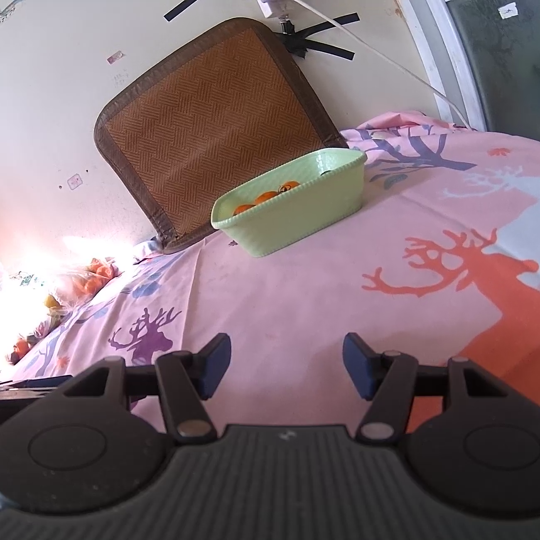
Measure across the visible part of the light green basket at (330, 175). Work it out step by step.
Actual size: about 14.8 cm
Edge pixels: (226, 233), (364, 167)
Size in pixels = sqrt((364 - 226)^2 + (233 - 167)^2) = 153 px
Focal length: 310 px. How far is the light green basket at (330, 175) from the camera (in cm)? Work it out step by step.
Depth = focal length * actual size / size in pixels = 310 * 14.8 / 153 = 30.0 cm
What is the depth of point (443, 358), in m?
0.139
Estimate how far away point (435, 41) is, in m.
0.438
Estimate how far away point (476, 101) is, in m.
0.428
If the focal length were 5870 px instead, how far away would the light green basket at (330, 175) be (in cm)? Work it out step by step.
Depth = focal length * actual size / size in pixels = 5870 * 14.8 / 153 = 567.8 cm
